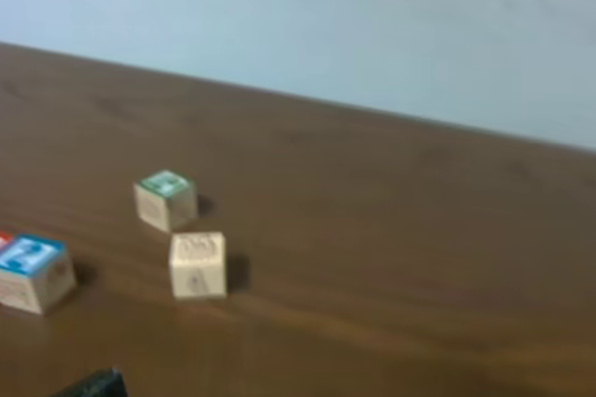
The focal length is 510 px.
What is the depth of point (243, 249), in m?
0.355
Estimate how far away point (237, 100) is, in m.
0.558
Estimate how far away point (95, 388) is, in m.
0.086
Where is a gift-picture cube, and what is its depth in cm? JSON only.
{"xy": [31, 271], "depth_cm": 27.2}
